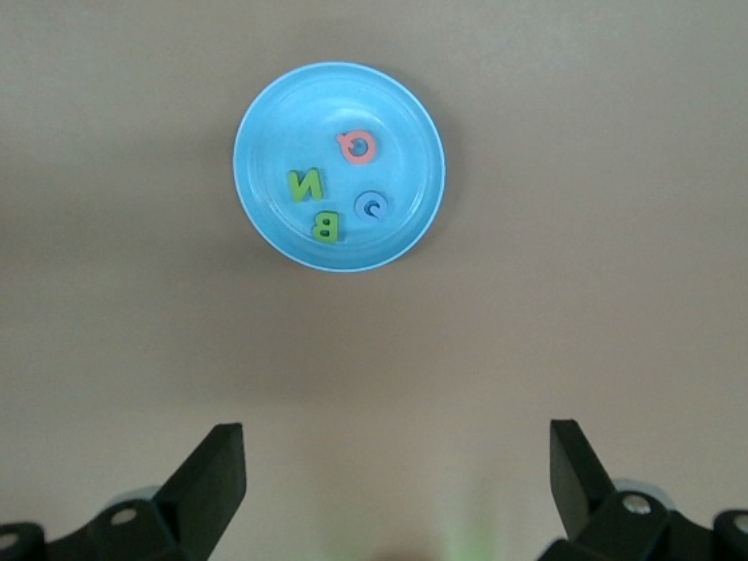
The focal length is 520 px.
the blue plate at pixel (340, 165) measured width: 8 inches
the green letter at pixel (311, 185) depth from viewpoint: 20 inches
